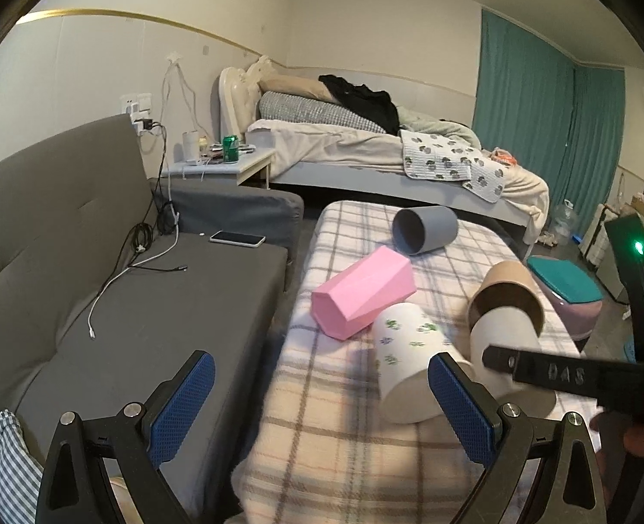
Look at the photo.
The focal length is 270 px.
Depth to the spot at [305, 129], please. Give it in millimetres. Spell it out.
One thousand three hundred seventy-nine millimetres.
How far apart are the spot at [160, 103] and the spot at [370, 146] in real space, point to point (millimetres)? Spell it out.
One thousand eighty-one millimetres.
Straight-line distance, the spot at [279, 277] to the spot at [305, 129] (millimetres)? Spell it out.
One thousand fifty-seven millimetres.
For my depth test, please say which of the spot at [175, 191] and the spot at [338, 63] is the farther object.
The spot at [338, 63].
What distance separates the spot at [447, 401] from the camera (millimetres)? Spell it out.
Eighty-three millimetres.
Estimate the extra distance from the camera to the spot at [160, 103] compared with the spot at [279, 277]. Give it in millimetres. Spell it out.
One hundred forty millimetres.
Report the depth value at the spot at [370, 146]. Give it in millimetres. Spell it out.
One thousand three hundred fifty-six millimetres.
